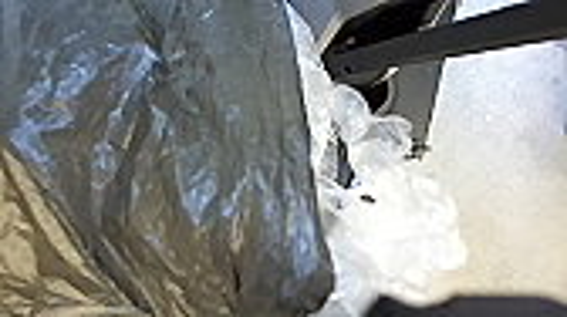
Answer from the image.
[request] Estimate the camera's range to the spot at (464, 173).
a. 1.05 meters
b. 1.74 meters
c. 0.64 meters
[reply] a
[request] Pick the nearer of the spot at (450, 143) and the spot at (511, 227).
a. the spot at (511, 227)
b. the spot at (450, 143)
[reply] b
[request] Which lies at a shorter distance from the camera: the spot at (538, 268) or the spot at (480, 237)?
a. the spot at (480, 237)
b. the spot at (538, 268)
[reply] a
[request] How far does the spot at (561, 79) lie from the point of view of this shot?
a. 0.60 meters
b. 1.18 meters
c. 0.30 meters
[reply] b
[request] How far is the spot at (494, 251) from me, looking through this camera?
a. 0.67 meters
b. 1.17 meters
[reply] b
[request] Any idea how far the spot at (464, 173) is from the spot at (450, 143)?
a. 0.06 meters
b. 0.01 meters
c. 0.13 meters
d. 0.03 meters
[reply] c
